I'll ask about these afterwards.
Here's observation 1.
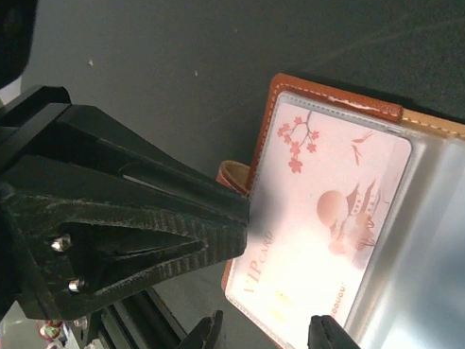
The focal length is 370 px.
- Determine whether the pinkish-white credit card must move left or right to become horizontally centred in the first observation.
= left
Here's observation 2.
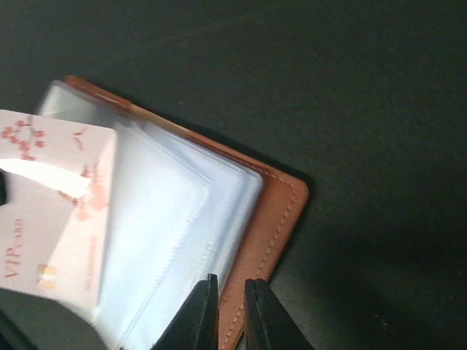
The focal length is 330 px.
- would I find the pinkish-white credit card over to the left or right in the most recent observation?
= left
